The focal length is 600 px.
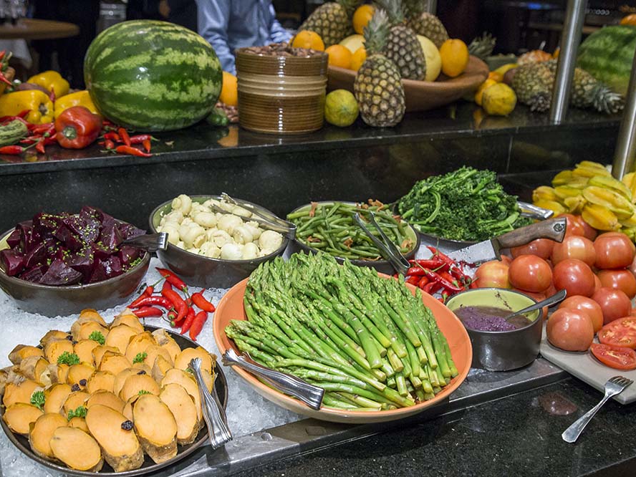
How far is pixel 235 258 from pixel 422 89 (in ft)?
5.36

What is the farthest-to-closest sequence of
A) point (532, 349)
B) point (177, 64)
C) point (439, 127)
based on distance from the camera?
point (439, 127) > point (177, 64) > point (532, 349)

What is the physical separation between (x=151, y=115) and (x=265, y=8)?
2703 millimetres

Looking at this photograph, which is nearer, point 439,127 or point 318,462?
point 318,462

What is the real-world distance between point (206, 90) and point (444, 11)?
4926mm

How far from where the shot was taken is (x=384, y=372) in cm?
149

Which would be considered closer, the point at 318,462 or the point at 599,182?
the point at 318,462

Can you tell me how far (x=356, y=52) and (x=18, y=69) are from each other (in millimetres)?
4294

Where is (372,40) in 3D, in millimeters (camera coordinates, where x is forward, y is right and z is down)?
(3182, 292, -1056)

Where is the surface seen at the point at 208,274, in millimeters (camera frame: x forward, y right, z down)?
(2128, -391, 129)

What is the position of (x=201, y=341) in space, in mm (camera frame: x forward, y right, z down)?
(1956, -381, 336)

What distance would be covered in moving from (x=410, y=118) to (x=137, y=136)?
150cm

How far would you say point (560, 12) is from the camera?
7813 mm

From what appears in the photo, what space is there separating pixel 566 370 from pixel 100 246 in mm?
1534

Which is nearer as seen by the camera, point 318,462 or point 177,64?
point 318,462

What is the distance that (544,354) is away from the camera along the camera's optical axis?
1.89 m

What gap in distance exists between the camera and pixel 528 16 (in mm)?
7793

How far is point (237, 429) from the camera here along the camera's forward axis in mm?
1548

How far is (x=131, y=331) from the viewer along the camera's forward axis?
1.62 meters

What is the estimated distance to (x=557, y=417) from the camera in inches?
66.7

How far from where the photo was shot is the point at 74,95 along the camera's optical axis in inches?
114

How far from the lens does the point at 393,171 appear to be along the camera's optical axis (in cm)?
310

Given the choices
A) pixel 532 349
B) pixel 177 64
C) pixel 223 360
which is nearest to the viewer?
pixel 223 360
